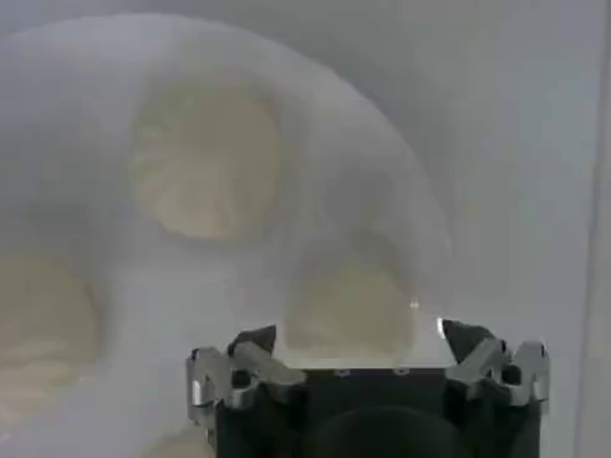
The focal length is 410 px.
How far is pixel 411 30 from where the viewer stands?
257 mm

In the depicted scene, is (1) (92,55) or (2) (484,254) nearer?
(1) (92,55)

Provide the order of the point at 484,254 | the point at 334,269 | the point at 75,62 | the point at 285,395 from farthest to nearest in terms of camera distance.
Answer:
the point at 484,254 > the point at 334,269 > the point at 75,62 > the point at 285,395

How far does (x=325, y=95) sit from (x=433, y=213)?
93mm

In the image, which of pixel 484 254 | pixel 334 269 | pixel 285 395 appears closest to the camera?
pixel 285 395

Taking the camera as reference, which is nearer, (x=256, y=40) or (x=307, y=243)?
(x=256, y=40)

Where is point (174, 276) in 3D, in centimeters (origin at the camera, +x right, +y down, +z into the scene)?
(-6.9, 2.6, 22.2)

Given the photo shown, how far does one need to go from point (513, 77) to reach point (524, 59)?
18 millimetres

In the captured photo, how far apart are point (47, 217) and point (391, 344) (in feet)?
0.648

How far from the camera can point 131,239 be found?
21.7 centimetres

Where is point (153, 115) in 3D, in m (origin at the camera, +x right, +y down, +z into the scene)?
(-0.076, -0.058, 0.214)

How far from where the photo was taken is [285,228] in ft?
0.771

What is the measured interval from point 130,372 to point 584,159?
339 millimetres

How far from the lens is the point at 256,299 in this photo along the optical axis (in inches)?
9.14

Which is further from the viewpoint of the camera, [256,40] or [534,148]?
[534,148]

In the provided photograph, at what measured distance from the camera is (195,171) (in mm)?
223

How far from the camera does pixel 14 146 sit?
0.658 feet

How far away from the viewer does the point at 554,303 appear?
290 millimetres

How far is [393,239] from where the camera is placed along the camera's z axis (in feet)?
0.792

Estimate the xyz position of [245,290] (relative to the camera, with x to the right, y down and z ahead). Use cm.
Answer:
(-3.3, 3.5, 23.1)

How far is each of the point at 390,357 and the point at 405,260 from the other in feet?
0.200

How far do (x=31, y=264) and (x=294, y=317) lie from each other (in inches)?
5.26

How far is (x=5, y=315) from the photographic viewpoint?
203 mm
